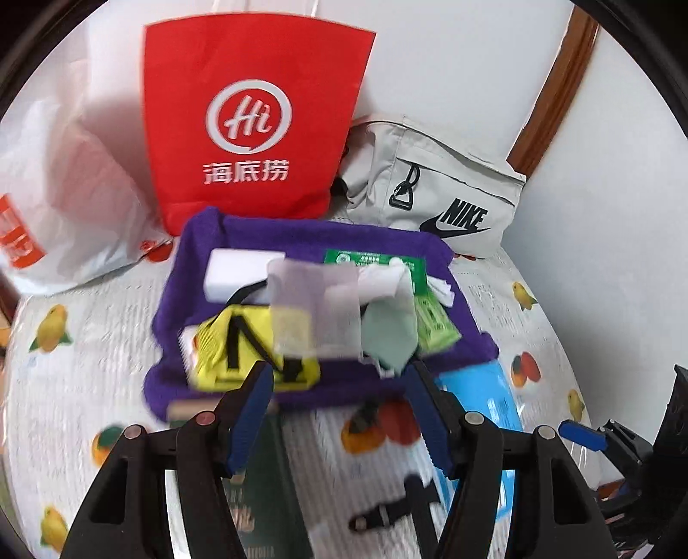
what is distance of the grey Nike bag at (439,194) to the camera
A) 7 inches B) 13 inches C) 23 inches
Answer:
B) 13 inches
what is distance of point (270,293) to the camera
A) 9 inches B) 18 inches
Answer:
A) 9 inches
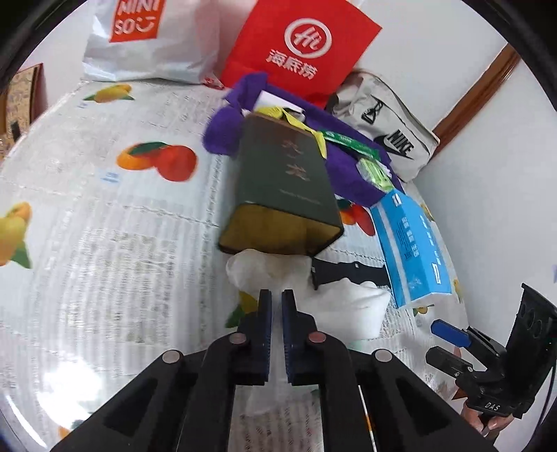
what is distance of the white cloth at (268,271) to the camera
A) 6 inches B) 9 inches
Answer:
A) 6 inches
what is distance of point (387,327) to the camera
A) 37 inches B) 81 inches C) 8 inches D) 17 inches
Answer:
C) 8 inches
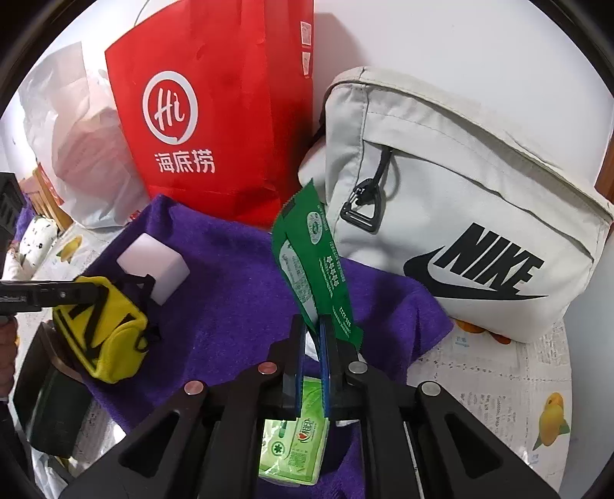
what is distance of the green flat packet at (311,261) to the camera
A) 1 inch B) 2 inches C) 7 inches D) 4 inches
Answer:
D) 4 inches
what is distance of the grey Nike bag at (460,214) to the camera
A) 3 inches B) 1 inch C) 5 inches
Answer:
C) 5 inches
